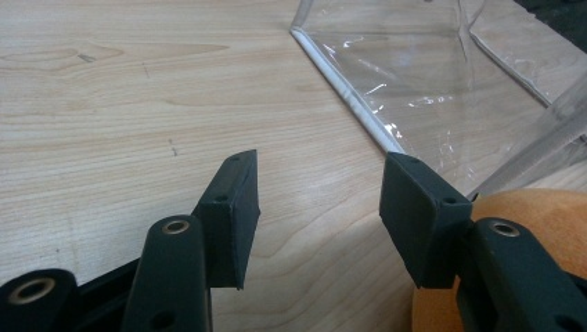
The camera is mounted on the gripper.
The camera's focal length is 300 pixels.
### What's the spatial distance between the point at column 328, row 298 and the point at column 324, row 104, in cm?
About 13.3 centimetres.

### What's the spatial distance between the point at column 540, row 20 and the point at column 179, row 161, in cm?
About 64.0 centimetres.

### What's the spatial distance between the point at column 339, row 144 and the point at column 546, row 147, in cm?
About 10.5 centimetres.

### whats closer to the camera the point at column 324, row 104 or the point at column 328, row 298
The point at column 328, row 298.

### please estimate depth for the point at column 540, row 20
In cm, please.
About 50.4 centimetres.

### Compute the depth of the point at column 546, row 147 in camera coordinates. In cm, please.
About 13.1 centimetres.

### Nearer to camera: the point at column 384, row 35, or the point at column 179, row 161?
The point at column 179, row 161.

